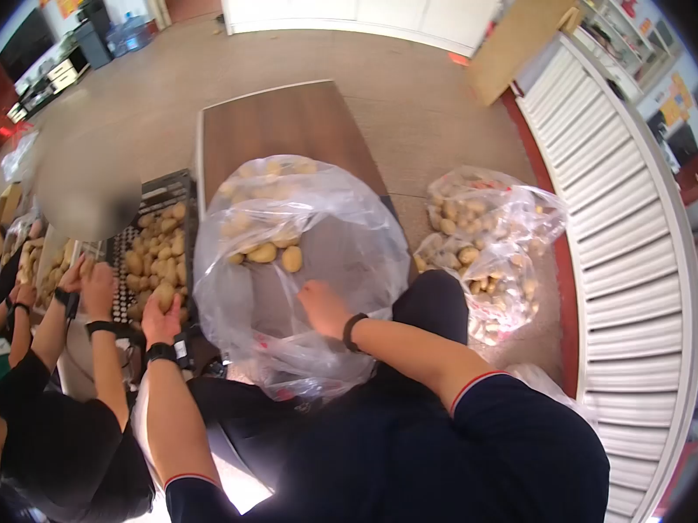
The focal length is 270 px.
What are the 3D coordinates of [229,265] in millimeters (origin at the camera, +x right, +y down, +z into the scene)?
(-281, 8, 590)

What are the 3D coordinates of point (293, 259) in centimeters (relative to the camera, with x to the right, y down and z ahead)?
(-13.6, -0.6, 65.2)

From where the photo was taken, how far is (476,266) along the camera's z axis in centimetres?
90.6

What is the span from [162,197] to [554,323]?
6.041 feet

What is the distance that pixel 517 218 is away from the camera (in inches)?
33.17

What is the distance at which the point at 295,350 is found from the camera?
558 mm

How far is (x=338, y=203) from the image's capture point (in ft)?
1.785

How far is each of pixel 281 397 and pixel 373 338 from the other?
251mm

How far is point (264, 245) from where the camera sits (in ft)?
2.084

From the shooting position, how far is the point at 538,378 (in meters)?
0.804

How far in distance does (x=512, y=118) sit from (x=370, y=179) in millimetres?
1483

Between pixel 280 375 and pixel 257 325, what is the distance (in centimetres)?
14.3

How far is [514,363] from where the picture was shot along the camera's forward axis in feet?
3.118

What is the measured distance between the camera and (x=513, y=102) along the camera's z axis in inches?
54.96

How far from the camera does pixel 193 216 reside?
0.780 metres

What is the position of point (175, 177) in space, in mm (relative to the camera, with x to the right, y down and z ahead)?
(-572, -281, 721)

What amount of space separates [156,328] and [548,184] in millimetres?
1804
